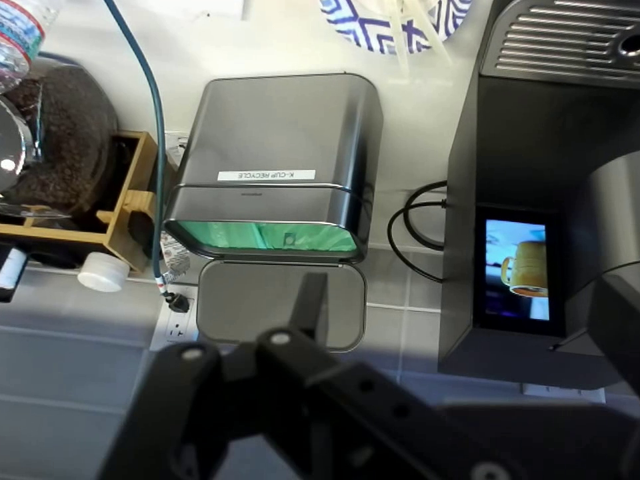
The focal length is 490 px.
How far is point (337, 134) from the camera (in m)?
0.591
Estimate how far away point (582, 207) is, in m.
0.446
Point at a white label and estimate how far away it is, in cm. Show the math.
Location: (271, 175)
Endpoints: (218, 176), (314, 174)
Span in the image = √((314 − 218)² + (176 − 174)²) = 96 px
Real span ≈ 11.7 cm
Distance from the camera = focal length × real span / span in the image = 490 × 11.7 / 96 = 59.7 cm
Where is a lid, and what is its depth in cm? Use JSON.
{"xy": [247, 305], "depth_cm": 64.3}
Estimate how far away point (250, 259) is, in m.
0.644
